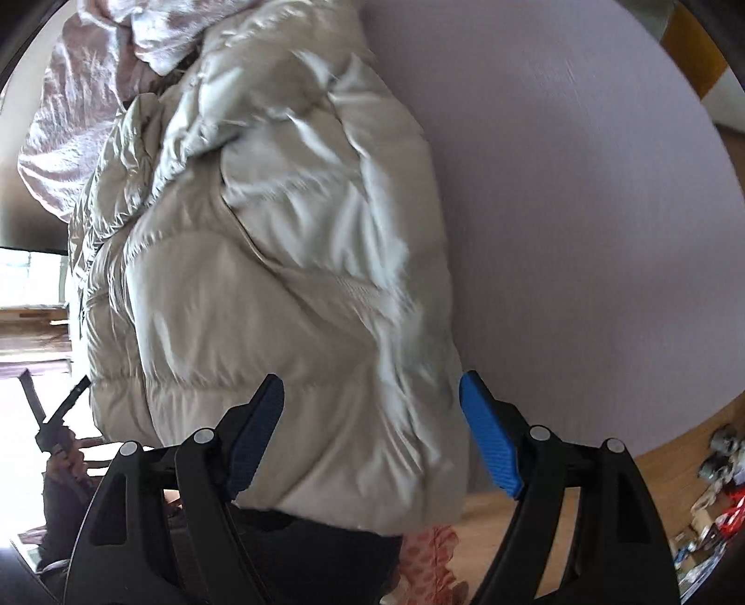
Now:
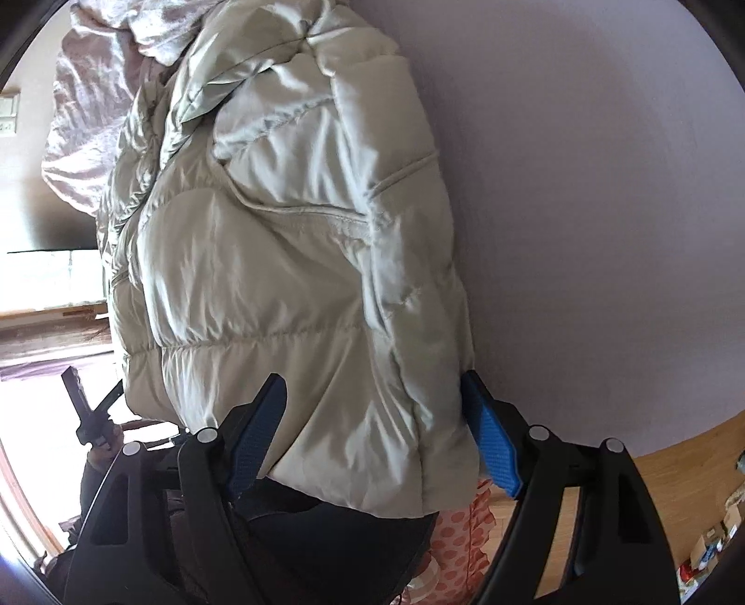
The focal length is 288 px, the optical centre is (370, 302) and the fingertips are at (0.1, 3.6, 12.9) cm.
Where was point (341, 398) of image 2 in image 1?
[355, 441]
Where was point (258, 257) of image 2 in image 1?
[275, 311]
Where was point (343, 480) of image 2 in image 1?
[356, 506]
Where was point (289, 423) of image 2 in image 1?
[302, 458]
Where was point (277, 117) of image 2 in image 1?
[301, 180]
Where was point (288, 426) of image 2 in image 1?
[301, 460]
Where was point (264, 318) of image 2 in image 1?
[280, 371]
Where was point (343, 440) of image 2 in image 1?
[356, 474]
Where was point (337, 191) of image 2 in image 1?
[360, 266]
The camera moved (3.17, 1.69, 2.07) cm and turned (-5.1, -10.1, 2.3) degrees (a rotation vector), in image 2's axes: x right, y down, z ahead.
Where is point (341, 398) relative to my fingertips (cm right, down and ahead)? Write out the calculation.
Match in image 1: (355, 441)
Lens distortion: small
With the camera's turn undone = (355, 441) rotated by (5.1, 10.1, -2.3) degrees = (411, 411)
Parallax in x = 411 − 341 = 70 px
Pixels from centre = 411 − 370 = 41 px
Depth = (focal length × move right − pixels from centre × move ahead) / parallax = (288 × 3.17 − 41 × 2.07) / 70 = (912.96 − 84.87) / 70 = 828.09 / 70 = 11.8 cm
Right of the camera ≈ -1.2 cm
Down from the camera ≈ 4.1 cm
From the fingertips = (right, down, depth) − fingertips = (-1.2, 4.1, 11.8) − (0.1, 3.6, 12.9) = (-1.3, 0.5, -1.1) cm
Between the fingers? yes
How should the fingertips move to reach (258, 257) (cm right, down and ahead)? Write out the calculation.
Match in image 1: (275, 311)
Lens distortion: small
With the camera's turn undone = (275, 311) rotated by (5.1, 10.1, -2.3) degrees = (329, 288)
Parallax in x = 329 − 258 = 71 px
Pixels from centre = 329 − 370 = -41 px
Depth = (focal length × move right − pixels from centre × move ahead) / parallax = (288 × 3.17 − (-41) × 2.07) / 71 = (912.96 − (-84.87)) / 71 = 997.83 / 71 = 14.1 cm
Right of the camera ≈ -5.9 cm
Down from the camera ≈ -2.4 cm
From the fingertips = (right, down, depth) − fingertips = (-5.9, -2.4, 14.1) − (0.1, 3.6, 12.9) = (-6.0, -6.0, 1.2) cm
Between the fingers? no
